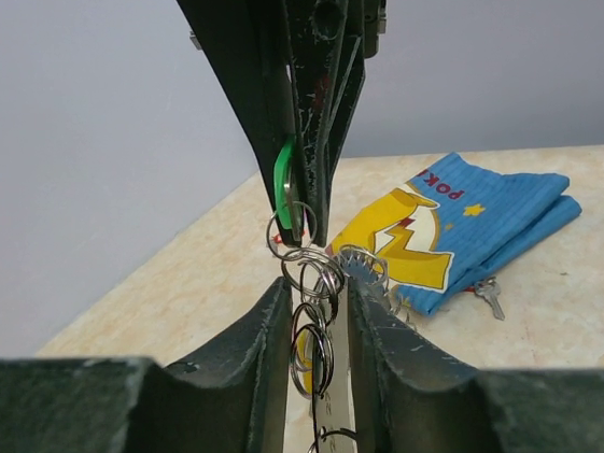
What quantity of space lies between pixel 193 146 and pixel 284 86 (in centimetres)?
71.4

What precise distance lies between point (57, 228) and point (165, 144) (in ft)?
0.748

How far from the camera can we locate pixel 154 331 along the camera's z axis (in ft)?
1.797

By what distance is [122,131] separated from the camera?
693 millimetres

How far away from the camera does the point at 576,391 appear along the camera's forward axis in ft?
0.104

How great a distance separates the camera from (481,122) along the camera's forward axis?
0.713 m

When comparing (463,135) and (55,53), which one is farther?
(463,135)

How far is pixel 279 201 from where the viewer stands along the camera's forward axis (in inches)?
5.53

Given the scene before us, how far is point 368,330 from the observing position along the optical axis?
0.097 metres

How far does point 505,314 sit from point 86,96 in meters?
0.641

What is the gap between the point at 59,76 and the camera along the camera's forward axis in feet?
2.017

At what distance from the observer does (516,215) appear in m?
0.444

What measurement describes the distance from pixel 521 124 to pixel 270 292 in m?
0.689

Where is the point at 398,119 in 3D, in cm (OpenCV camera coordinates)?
(18.5, -20.3, 79.8)

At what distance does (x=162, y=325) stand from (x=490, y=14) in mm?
648

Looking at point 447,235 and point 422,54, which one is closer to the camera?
point 447,235

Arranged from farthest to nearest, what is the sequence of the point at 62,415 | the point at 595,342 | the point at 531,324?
1. the point at 531,324
2. the point at 595,342
3. the point at 62,415

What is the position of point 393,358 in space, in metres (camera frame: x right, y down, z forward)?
(0.018, 0.026, 0.080)

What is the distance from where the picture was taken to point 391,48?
0.731 m

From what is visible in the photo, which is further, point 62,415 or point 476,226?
point 476,226

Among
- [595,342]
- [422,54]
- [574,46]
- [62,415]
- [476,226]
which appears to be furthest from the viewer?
[422,54]

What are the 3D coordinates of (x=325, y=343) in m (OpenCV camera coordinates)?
(0.008, 0.038, 0.137)
